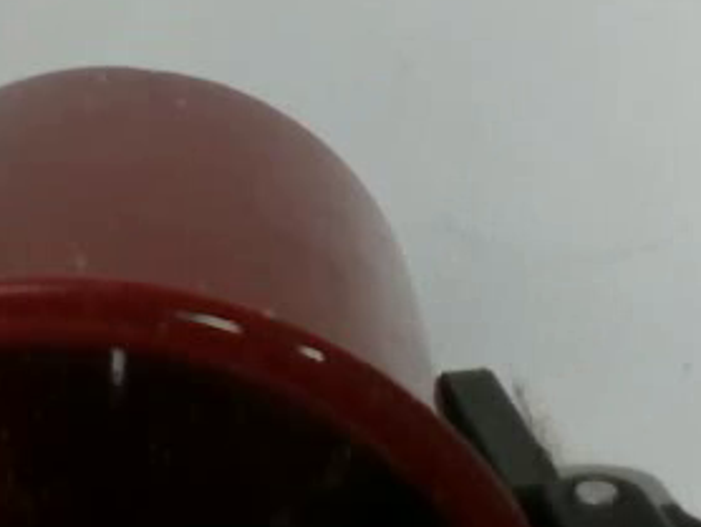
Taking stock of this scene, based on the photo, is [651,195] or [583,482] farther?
[651,195]

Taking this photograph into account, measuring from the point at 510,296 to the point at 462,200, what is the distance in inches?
0.83

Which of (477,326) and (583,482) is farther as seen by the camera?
(477,326)

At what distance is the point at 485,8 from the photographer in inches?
11.77

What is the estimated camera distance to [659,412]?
0.999ft

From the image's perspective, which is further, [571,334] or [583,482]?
[571,334]

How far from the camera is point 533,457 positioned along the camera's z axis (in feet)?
0.539

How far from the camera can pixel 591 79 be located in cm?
30.0

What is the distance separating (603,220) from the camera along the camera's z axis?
0.302 m

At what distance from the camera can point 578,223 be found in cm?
30.2

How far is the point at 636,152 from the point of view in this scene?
0.300 meters

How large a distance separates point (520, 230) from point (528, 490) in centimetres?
15.2

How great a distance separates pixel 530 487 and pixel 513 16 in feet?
0.528

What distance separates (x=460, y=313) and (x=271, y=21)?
2.70 inches

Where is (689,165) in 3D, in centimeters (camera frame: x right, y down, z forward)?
(6.4, -1.9, 30.0)

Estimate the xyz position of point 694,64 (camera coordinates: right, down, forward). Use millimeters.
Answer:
(64, -38, 299)

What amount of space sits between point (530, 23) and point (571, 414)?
0.251ft

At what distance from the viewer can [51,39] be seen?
302 mm

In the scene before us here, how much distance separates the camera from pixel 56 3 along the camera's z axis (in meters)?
0.302

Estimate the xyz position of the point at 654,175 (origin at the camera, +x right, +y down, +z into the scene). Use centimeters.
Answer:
(5.8, -1.7, 30.1)

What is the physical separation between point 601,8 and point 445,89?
0.107 feet
